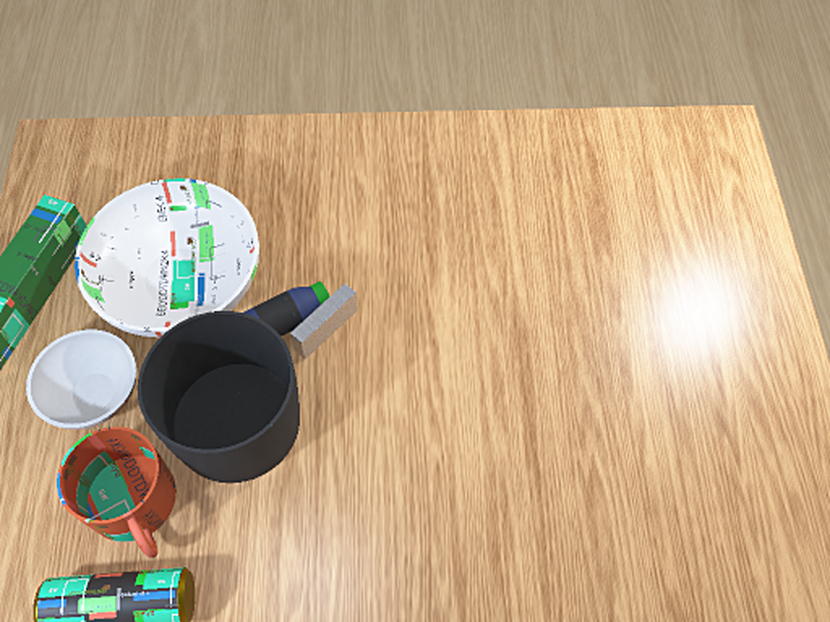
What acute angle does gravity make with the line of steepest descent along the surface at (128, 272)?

67°

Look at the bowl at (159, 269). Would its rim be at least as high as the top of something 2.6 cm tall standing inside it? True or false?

true

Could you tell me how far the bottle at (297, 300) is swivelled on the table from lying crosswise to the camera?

31°

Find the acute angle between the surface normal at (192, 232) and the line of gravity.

23°

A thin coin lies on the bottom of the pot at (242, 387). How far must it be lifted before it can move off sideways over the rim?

10.4 cm

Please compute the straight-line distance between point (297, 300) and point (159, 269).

18.4 cm

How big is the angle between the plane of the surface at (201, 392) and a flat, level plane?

0°

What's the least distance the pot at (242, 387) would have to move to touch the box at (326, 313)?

2.9 cm

